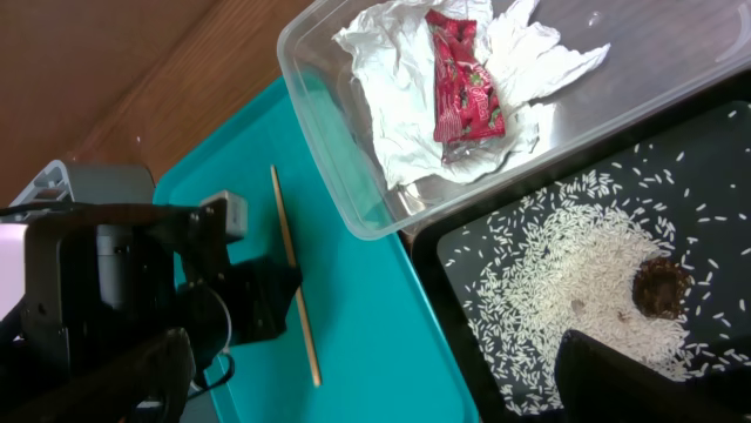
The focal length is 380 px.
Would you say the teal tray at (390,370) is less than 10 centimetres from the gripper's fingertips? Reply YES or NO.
NO

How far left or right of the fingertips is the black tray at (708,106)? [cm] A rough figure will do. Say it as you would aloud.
right by twenty-three centimetres

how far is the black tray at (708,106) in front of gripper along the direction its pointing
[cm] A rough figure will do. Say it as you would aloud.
twenty centimetres

